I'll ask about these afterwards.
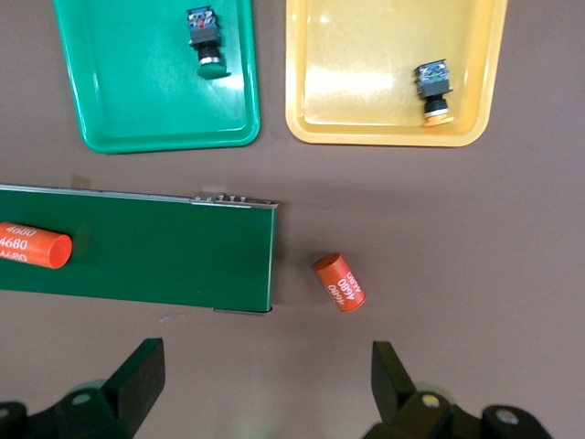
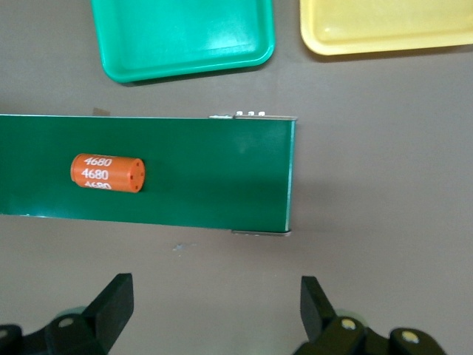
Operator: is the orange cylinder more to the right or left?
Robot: Left
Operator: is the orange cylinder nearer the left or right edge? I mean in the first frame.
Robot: Left
